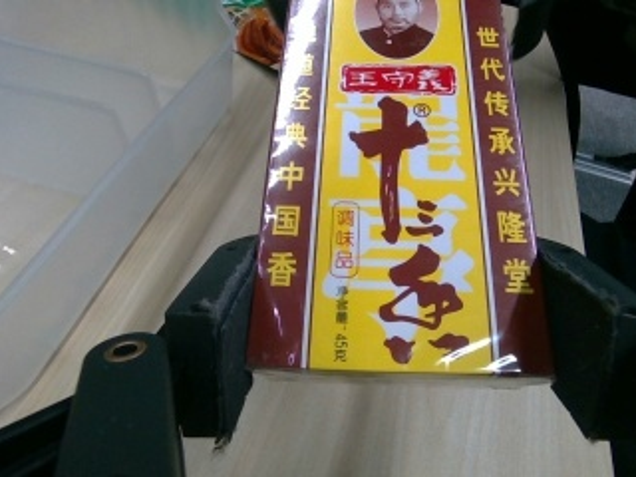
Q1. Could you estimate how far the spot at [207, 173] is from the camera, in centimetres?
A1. 24.3 centimetres

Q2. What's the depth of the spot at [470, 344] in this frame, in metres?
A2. 0.072 metres

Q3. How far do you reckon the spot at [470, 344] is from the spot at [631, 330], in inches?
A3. 0.9 inches

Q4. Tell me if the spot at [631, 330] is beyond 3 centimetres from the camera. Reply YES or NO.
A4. YES

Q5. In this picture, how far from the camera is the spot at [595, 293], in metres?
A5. 0.064 metres

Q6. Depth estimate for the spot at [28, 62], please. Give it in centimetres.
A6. 26.7 centimetres

